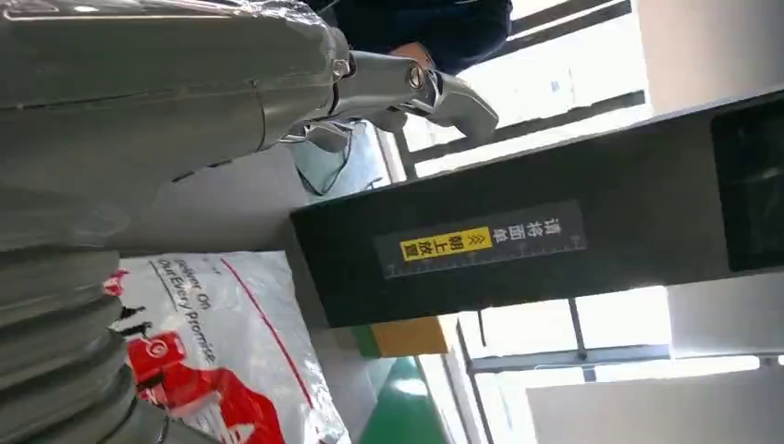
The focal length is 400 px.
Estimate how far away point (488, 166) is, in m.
0.379
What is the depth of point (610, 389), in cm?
276.5
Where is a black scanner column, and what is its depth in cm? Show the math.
Location: (518, 244)
Endpoints: (536, 150), (571, 297)
Size in the image = √((571 − 536)² + (297 − 150)²) = 151 px
Real size ≈ 14.8 cm
Distance = focal length × real size ÷ size in the image = 400 × 14.8 ÷ 151 = 39.2 cm
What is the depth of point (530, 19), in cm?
259.3
